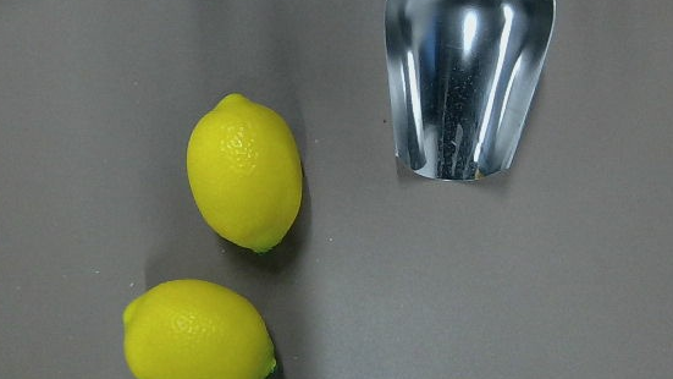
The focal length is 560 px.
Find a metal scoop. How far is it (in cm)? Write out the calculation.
Position in the image: (470, 75)
Edges: (385, 17), (553, 17)
Apparent size = 553 - 385 = 168 px
Physical size ≈ 9.6 cm
Depth = focal length × physical size / apparent size = 560 × 9.6 / 168 = 32.0 cm
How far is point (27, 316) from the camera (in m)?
0.376
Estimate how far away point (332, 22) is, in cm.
36.9
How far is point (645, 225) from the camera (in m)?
0.357
